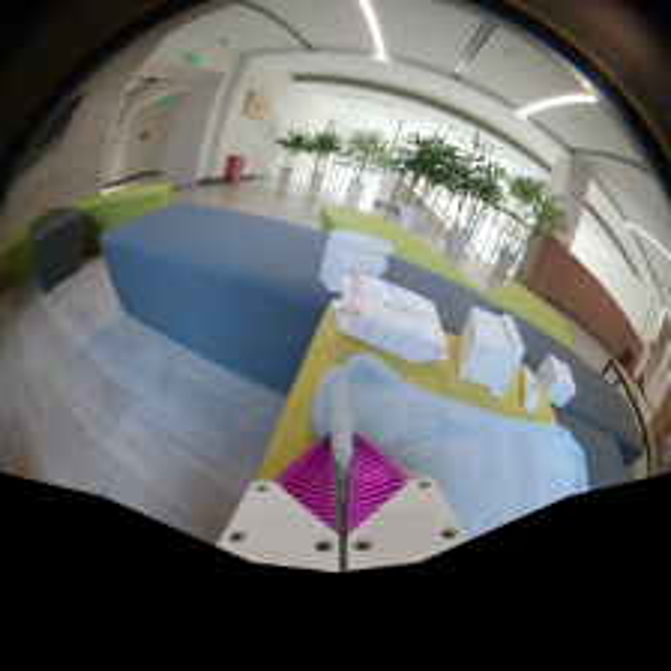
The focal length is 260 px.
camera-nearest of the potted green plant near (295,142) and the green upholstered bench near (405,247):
The green upholstered bench
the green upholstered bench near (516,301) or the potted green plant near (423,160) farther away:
The potted green plant
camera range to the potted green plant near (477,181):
2989 millimeters
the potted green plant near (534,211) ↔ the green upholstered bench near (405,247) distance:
3843 millimeters
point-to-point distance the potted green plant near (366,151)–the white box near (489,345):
6185 millimeters
